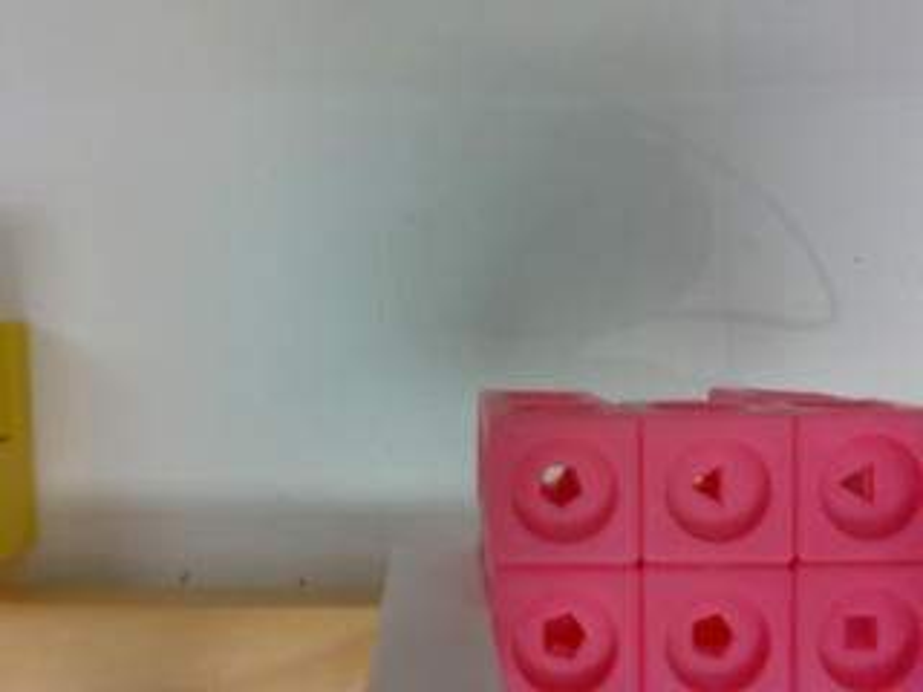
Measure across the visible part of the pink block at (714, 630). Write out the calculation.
Actual size ~ 1.7 cm
Opposite edges: (644, 630), (788, 630)
Size in the image = 788 - 644 = 144 px
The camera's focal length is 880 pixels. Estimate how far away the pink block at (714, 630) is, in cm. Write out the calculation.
Depth = focal length * actual size / size in the image = 880 * 1.7 / 144 = 10.4 cm
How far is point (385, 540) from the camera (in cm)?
20.0
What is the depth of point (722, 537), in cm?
10.4
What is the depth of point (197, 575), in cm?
19.9
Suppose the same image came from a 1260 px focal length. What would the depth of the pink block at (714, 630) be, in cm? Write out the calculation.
Depth = focal length * actual size / size in the image = 1260 * 1.7 / 144 = 14.9 cm
